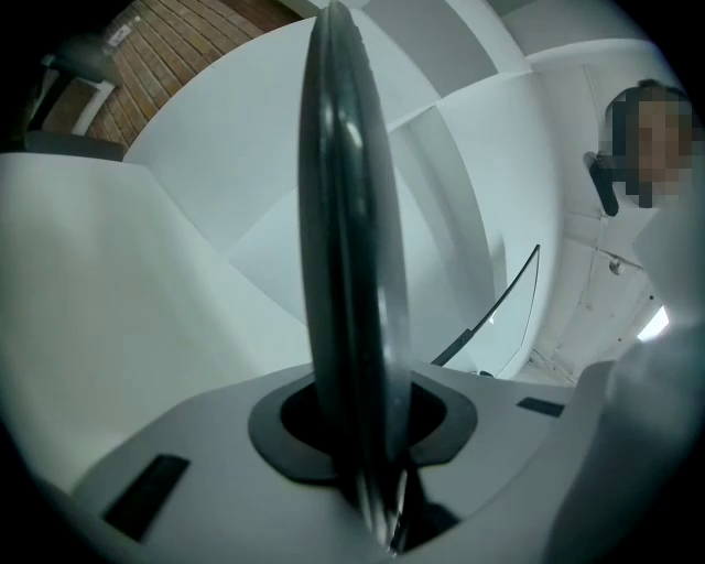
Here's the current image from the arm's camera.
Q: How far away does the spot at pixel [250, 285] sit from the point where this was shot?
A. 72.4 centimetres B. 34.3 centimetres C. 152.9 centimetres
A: B. 34.3 centimetres
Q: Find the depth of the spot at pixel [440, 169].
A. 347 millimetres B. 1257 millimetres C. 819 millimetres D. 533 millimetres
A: D. 533 millimetres
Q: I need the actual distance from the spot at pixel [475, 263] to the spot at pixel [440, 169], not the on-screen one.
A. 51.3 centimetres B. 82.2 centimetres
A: A. 51.3 centimetres
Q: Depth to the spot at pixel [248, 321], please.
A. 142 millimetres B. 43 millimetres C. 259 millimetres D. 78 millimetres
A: C. 259 millimetres
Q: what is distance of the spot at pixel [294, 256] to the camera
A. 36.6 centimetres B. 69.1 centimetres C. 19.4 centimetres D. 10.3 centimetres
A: A. 36.6 centimetres
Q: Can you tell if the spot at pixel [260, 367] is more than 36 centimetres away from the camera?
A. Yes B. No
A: B. No
